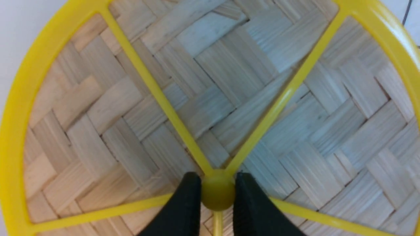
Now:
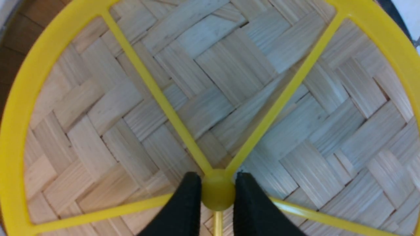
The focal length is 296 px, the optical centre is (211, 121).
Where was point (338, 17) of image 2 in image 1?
moved
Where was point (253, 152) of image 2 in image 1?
moved
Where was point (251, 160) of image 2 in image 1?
moved
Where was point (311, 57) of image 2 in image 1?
moved
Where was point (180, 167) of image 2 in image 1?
moved
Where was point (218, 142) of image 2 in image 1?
moved
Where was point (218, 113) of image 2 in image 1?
moved
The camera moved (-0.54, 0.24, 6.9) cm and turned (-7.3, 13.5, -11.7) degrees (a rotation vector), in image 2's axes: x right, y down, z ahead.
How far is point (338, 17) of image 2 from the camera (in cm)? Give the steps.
Match in image 1: it moved, so can't triangulate
Estimated depth ≈ 12.4 cm
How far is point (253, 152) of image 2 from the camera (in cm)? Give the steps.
Match in image 1: it moved, so can't triangulate
Estimated depth ≈ 12.1 cm
